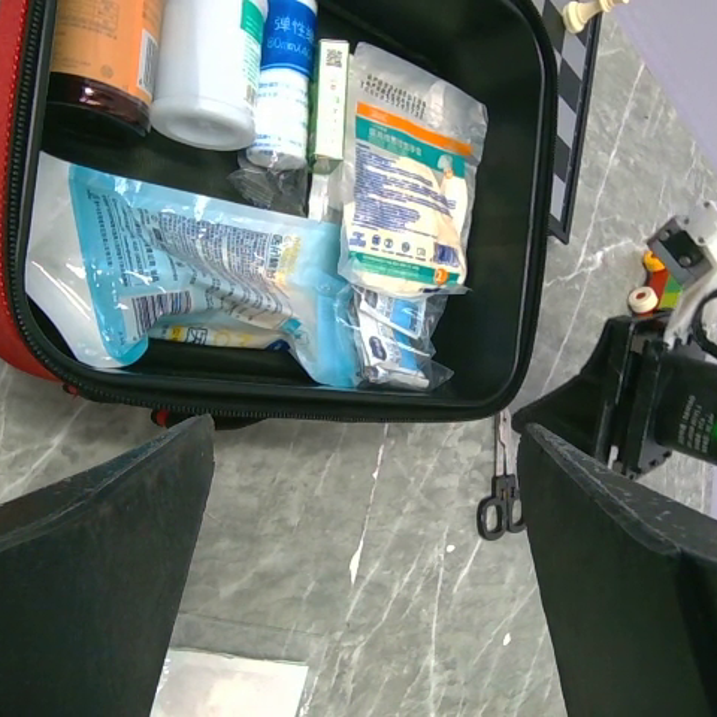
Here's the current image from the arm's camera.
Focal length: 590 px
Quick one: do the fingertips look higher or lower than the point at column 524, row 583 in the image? In the image, the fingertips appear higher than the point at column 524, row 583.
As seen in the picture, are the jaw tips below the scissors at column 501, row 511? No.
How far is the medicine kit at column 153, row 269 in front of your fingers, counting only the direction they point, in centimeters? Roughly 9.8 centimeters ahead of the tips.
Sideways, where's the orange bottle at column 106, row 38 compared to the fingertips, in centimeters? 10.0 centimeters to the left or so.
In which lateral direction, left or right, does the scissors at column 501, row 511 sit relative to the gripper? It's right for the scissors at column 501, row 511.
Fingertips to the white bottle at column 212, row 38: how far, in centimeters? Looks like 18.9 centimeters.
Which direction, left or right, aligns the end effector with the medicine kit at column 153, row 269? I'd say left.
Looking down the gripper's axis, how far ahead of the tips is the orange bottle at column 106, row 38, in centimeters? 14.5 centimeters along the approach axis.
